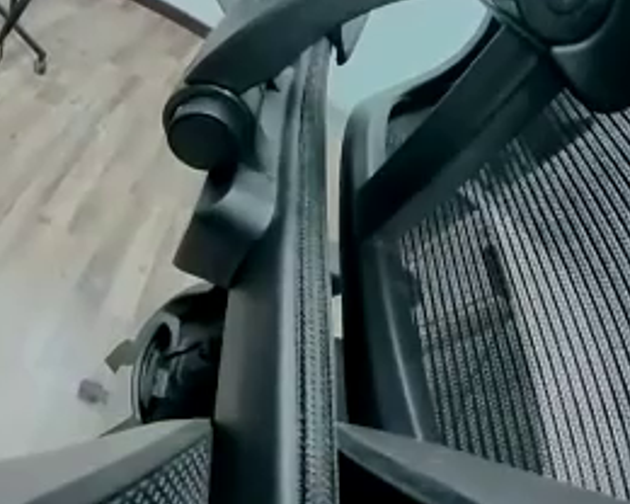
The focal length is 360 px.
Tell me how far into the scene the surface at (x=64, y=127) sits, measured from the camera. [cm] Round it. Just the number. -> 110
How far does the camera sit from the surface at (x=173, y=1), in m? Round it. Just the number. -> 1.76
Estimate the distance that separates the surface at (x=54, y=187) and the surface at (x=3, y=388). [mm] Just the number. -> 636
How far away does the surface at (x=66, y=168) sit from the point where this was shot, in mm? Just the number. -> 1037
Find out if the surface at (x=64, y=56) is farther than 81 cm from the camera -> Yes.
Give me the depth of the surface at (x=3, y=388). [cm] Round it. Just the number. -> 67
